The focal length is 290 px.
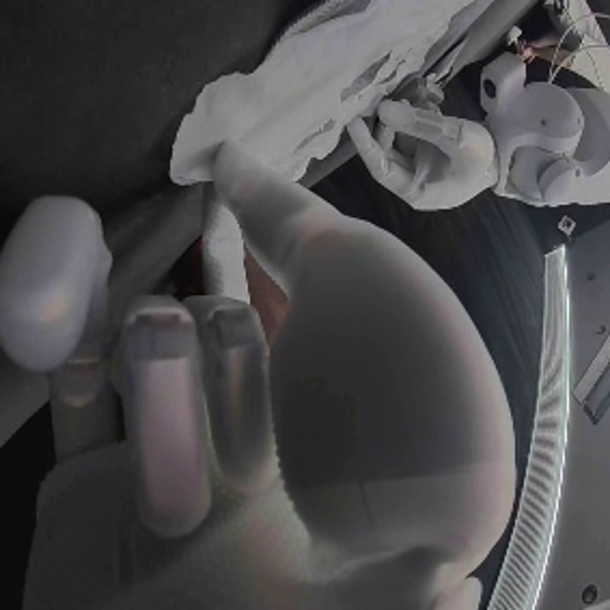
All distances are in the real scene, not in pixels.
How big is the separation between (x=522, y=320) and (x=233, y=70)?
1.993 m

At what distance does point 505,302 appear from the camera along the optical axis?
4.850 feet

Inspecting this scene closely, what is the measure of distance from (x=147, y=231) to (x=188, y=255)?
0.079 metres

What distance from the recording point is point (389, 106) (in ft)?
0.854

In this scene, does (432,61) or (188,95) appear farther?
(432,61)

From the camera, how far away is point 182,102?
3.05 inches

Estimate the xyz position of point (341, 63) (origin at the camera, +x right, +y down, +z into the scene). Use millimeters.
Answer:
(21, -100, 130)

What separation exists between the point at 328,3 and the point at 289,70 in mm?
38

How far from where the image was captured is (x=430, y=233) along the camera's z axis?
4.262ft

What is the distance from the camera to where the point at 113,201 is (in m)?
0.090

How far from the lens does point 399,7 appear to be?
114 millimetres

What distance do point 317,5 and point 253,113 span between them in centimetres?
5.2

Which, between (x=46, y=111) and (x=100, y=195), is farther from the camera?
(x=100, y=195)

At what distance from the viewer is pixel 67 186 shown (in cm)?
6.5

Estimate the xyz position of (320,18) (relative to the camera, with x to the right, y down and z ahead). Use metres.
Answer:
(0.007, -0.076, 0.078)

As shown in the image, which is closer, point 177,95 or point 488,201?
point 177,95

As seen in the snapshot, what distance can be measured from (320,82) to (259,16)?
0.232ft

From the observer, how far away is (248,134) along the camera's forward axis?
0.413 feet

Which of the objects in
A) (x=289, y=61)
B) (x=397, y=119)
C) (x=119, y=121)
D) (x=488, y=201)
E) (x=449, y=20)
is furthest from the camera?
(x=488, y=201)

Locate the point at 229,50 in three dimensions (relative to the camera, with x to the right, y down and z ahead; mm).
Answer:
(-22, -63, 73)

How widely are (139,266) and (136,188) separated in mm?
75

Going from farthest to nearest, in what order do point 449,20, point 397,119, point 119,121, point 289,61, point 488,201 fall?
1. point 488,201
2. point 397,119
3. point 449,20
4. point 289,61
5. point 119,121

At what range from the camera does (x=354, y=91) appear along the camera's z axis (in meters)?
0.173
